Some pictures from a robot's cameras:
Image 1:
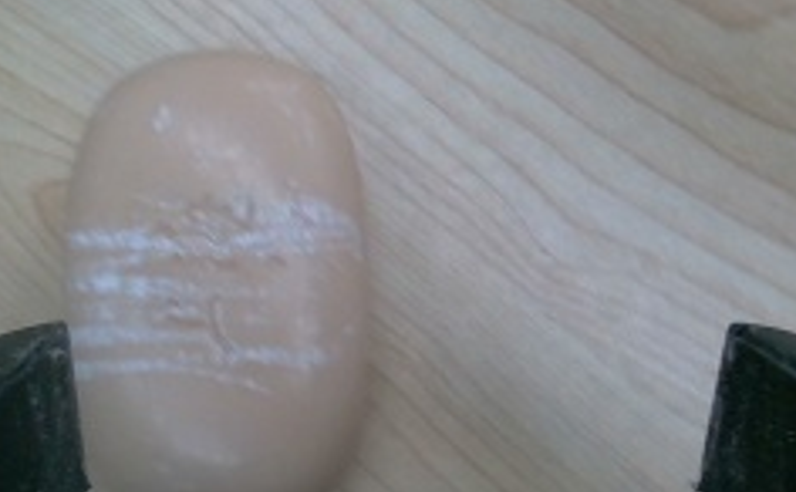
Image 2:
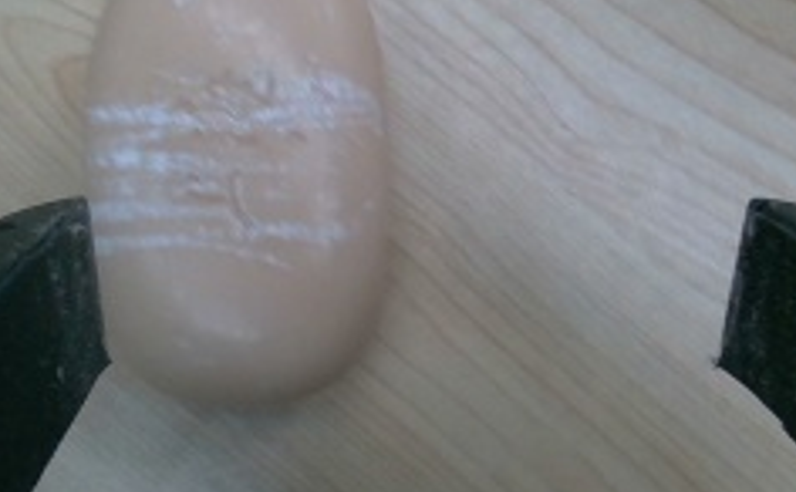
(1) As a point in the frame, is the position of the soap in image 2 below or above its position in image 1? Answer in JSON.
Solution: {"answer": "above"}
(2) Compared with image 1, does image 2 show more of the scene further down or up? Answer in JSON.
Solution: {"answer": "down"}
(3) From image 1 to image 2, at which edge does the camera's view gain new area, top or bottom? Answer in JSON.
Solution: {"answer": "bottom"}
